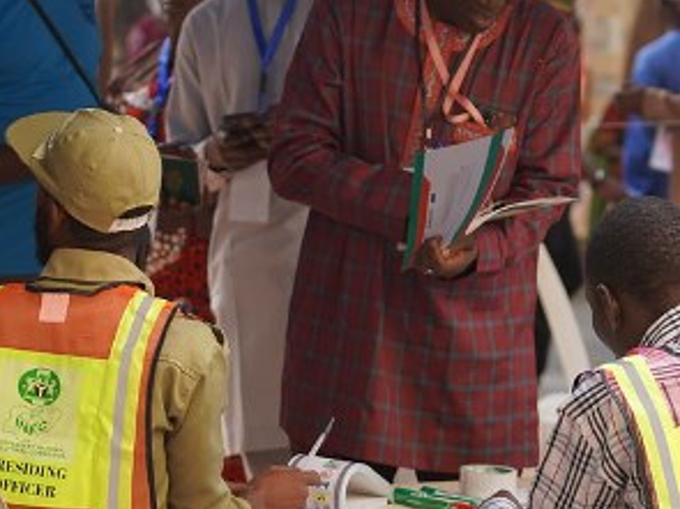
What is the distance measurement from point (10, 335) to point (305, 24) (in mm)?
1909

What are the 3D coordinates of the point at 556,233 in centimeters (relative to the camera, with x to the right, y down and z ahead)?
(96, -9, 972)

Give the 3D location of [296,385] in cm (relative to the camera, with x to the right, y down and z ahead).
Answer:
(-10, 30, 513)

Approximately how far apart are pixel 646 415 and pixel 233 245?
2.82 metres

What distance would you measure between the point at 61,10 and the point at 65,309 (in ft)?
5.94

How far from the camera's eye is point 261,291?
598 cm

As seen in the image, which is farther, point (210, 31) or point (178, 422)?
point (210, 31)

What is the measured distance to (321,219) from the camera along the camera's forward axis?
511cm

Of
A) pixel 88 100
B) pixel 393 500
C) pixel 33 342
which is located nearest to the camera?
pixel 33 342

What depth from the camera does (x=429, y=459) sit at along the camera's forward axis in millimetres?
4962

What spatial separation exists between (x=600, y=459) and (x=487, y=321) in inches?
62.4

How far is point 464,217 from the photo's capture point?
461 cm

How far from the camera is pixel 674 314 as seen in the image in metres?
3.51

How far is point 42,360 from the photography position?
362 cm

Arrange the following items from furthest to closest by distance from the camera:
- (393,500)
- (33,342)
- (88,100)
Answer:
(88,100)
(393,500)
(33,342)

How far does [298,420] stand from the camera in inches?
201

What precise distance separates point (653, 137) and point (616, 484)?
24.5 feet

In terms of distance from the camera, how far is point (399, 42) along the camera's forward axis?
16.3 feet

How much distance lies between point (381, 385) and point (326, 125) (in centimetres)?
61

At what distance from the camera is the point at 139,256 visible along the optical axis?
4049 mm

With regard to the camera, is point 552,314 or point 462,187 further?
point 552,314

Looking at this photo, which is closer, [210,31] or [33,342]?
[33,342]

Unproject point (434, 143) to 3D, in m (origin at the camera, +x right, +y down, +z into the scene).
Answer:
(0.21, -0.25, 4.98)
